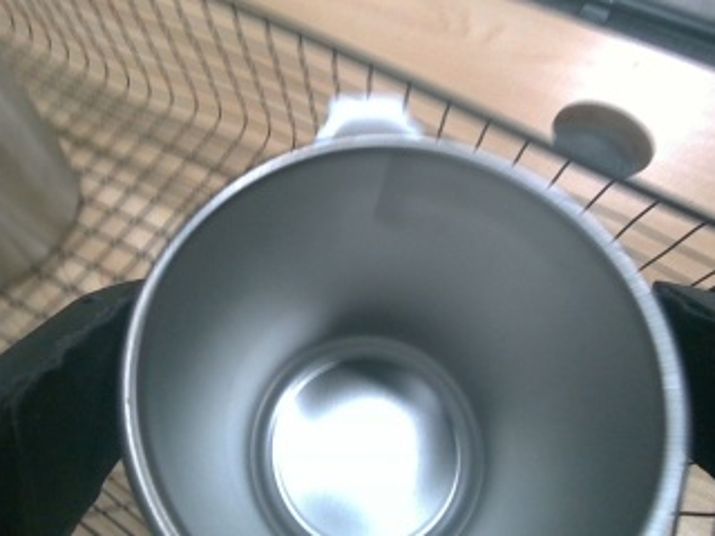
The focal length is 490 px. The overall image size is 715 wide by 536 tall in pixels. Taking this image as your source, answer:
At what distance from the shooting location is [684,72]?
0.272m

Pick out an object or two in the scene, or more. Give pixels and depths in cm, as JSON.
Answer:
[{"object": "steel cup", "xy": [405, 358], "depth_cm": 11.5}]

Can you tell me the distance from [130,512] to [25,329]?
8.2 cm

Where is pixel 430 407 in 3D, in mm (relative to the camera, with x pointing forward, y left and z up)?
(112, -17, -32)

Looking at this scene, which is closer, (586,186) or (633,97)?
(586,186)

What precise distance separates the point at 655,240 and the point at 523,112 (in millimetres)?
89

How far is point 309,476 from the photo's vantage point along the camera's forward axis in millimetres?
105

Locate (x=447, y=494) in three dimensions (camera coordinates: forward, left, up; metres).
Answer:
(0.105, -0.020, -0.049)

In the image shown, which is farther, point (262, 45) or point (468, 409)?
point (262, 45)

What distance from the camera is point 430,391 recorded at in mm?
113

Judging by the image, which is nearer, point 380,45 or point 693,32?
point 380,45

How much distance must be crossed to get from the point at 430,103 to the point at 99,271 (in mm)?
174

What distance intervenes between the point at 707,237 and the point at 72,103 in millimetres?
306

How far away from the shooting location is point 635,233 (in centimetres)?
21.6

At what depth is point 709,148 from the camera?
0.244 m

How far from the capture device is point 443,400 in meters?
0.112

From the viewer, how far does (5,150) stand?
0.161m

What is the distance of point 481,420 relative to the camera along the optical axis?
10.6cm
